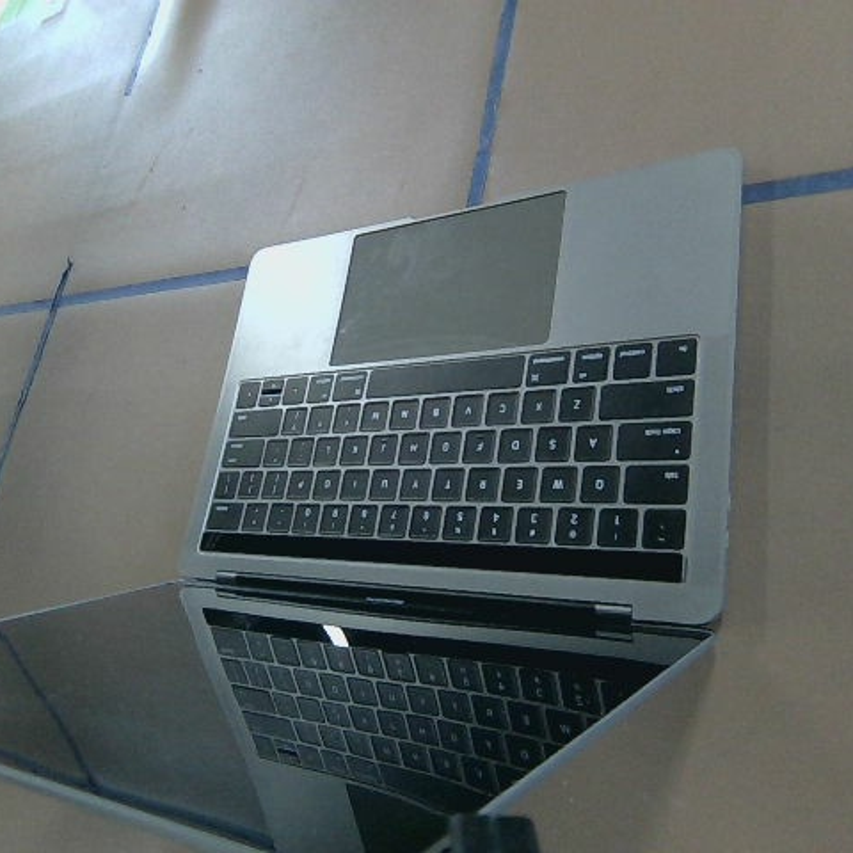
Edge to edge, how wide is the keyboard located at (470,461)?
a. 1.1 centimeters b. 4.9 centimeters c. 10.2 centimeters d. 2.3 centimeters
c. 10.2 centimeters

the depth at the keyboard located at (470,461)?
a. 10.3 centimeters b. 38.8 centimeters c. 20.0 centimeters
b. 38.8 centimeters

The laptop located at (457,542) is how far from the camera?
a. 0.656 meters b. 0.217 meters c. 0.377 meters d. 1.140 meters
c. 0.377 meters

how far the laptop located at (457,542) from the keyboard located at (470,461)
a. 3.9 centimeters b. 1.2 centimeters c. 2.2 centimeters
a. 3.9 centimeters

